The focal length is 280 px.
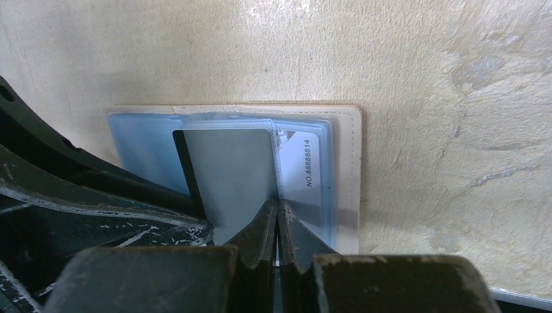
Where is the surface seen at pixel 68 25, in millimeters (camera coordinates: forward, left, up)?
(164, 125, 79)

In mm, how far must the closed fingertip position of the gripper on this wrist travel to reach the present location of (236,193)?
25

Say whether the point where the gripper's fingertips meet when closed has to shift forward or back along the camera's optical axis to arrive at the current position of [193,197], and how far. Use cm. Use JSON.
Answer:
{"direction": "forward", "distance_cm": 2.0}

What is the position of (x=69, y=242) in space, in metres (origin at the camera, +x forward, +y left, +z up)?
(0.123, 0.093, -0.036)

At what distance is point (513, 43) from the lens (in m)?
0.09

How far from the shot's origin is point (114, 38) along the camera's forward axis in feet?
0.51

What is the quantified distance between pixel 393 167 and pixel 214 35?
0.338ft

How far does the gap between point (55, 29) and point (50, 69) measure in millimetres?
31

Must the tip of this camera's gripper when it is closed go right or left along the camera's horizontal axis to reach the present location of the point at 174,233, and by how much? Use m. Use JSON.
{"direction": "left", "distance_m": 0.054}

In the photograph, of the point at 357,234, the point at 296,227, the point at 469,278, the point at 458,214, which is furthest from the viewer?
the point at 357,234

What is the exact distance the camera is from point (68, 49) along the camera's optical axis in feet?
0.56

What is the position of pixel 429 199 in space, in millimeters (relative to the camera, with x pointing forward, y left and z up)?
(128, -68, -18)

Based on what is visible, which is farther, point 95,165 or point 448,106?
point 95,165

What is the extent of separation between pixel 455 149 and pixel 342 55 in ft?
0.20

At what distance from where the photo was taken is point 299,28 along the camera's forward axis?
11.7cm

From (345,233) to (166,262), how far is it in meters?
0.13

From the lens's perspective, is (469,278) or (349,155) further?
(349,155)

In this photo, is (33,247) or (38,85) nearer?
(33,247)

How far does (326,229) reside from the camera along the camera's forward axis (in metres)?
0.15

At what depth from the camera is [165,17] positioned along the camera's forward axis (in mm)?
138

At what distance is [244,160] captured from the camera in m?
0.15

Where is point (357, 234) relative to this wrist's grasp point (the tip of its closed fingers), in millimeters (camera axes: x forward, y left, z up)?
(1, -42, -13)

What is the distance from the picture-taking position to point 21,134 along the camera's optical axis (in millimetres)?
118

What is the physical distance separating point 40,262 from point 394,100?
16.5 cm

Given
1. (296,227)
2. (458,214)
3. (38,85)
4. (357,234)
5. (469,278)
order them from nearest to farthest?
(469,278) < (296,227) < (458,214) < (357,234) < (38,85)

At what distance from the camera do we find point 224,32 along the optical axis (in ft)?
0.43

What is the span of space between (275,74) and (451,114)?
75mm
